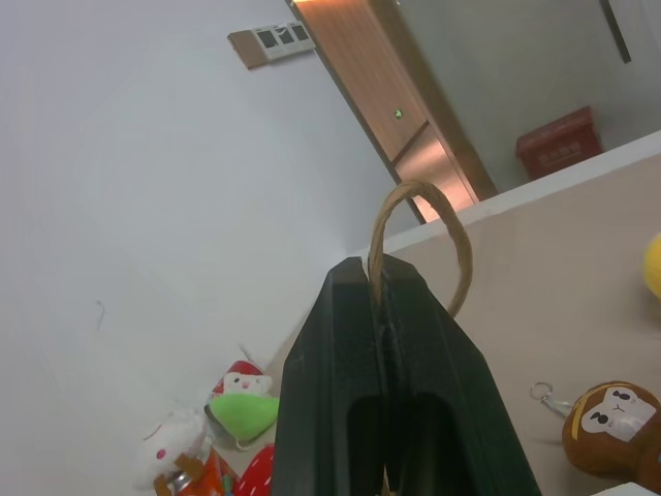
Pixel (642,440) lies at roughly 8.5 inches from the camera.
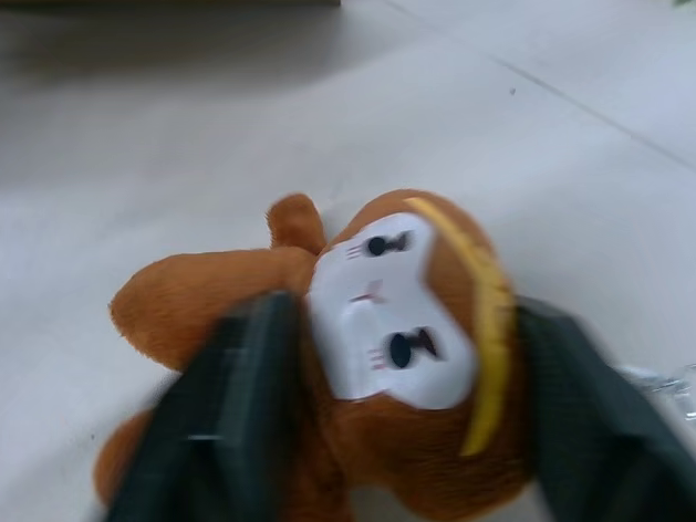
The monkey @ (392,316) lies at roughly 3.4 inches from the camera.
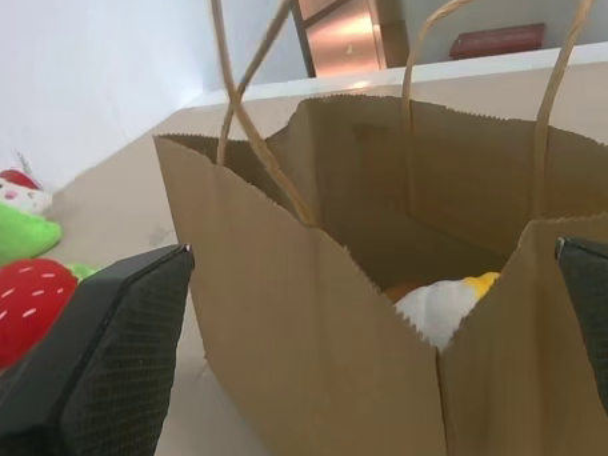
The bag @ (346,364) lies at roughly 5.6 inches from the camera.
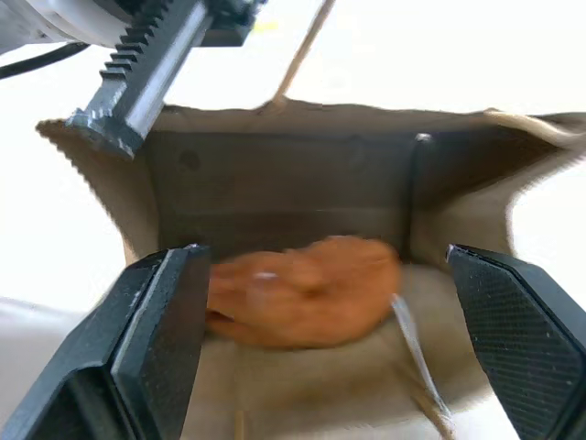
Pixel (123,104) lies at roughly 3.2 inches from the camera.
